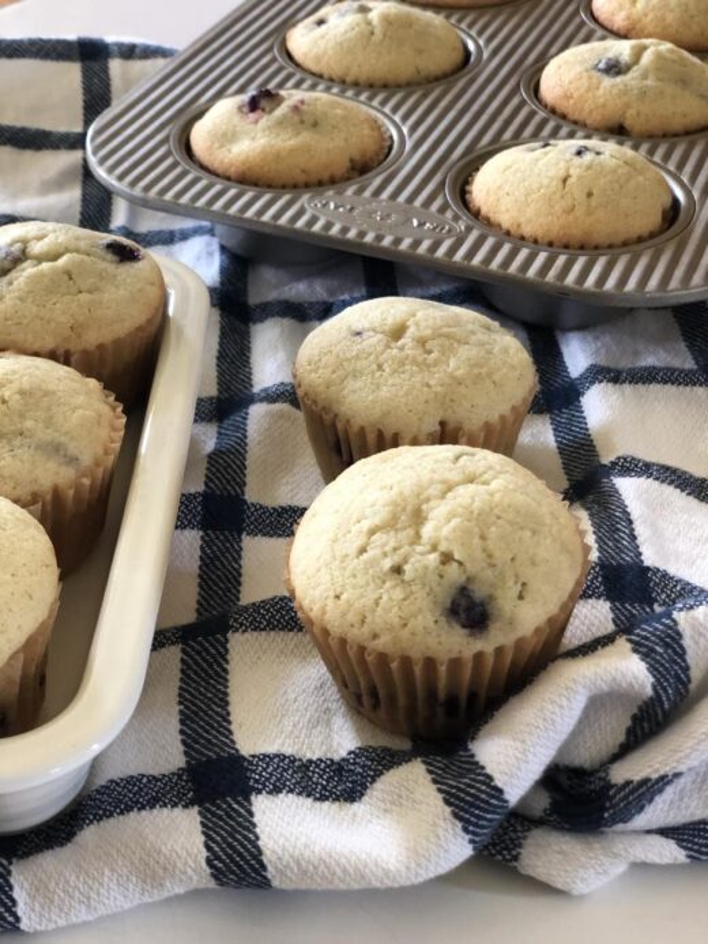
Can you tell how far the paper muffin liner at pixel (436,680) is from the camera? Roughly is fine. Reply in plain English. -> Roughly 44 cm from the viewpoint.
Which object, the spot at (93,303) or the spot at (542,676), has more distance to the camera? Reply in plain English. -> The spot at (93,303) is further away.
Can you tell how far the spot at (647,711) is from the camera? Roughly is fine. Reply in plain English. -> It's roughly 44 cm from the lens.
